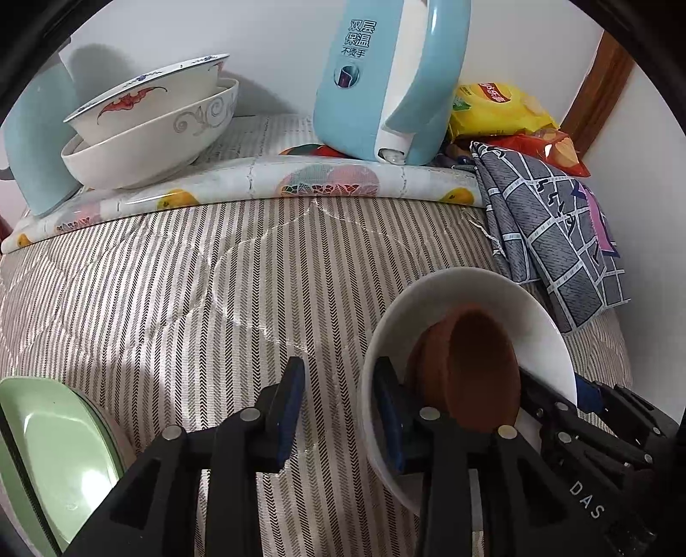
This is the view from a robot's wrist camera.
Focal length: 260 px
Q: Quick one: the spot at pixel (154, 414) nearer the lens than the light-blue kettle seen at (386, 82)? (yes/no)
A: Yes.
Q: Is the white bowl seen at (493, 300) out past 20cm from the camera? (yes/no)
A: No.
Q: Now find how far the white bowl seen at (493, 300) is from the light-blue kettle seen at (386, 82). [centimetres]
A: 18cm.
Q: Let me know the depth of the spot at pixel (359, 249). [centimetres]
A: 19cm.
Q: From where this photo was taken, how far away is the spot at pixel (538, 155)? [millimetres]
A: 222mm.
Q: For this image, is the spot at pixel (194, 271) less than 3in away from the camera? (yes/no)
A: No.
